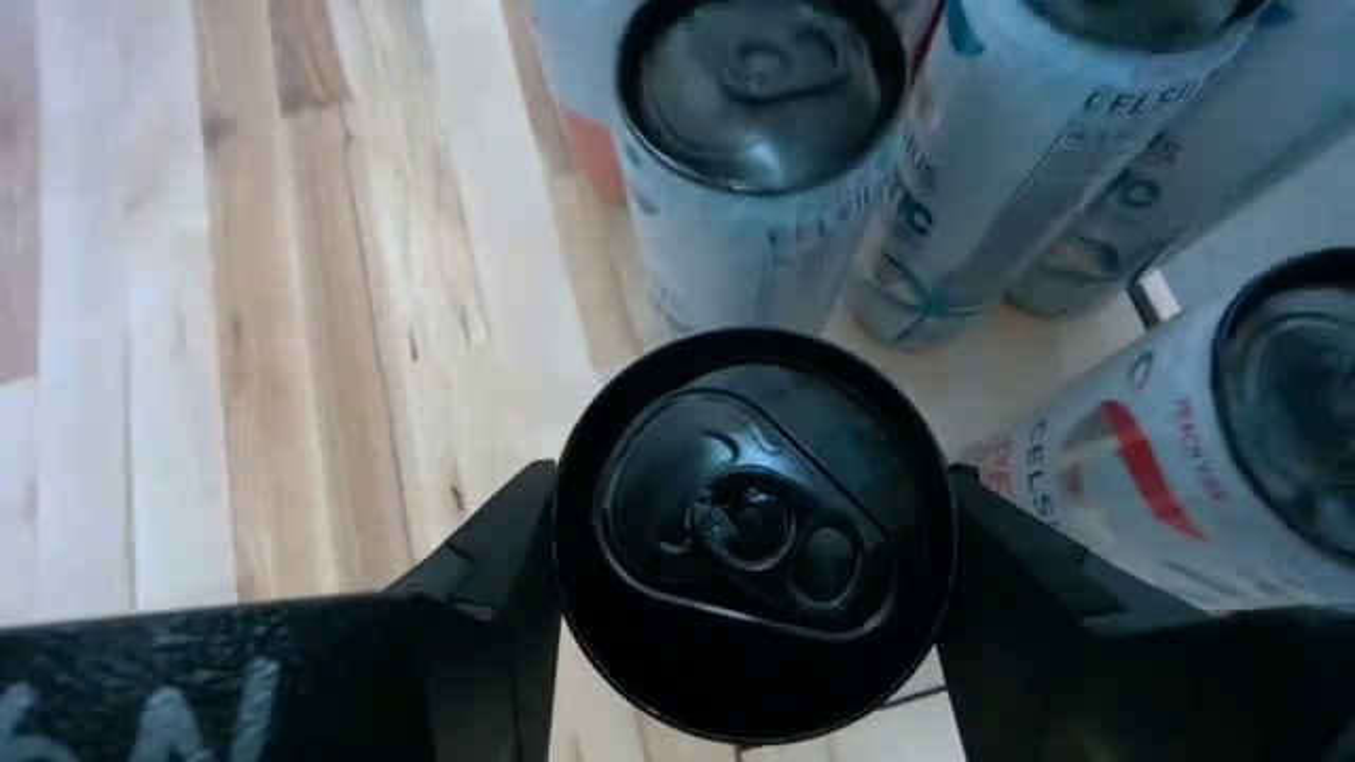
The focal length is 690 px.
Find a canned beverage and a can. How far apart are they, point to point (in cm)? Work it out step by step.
Canned beverage: at (759, 81), depth ≈ 12.6 cm
Can: at (1042, 104), depth ≈ 14.3 cm
Offset in the image plane ≈ 6.2 cm
Depth offset = 14.3 − 12.6 = 1.7 cm
Distance = √(offset in the image plane² + depth offset²) = √(6.2² + 1.7²) = 6.4 cm
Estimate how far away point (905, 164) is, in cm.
19.3
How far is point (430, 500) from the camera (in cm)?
30.6
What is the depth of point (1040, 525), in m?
0.083
